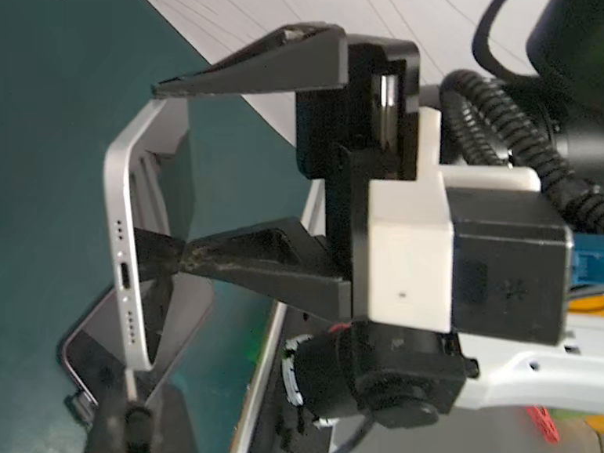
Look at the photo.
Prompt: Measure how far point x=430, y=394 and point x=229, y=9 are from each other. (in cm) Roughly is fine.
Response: 43 cm.

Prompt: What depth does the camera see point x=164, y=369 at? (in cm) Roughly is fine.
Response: 41 cm.

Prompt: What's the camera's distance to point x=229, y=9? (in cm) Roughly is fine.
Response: 63 cm.

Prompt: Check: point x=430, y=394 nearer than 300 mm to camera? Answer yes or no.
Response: No.

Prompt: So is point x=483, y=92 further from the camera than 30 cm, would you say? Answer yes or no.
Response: No.

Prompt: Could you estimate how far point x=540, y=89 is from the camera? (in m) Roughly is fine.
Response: 0.27 m.

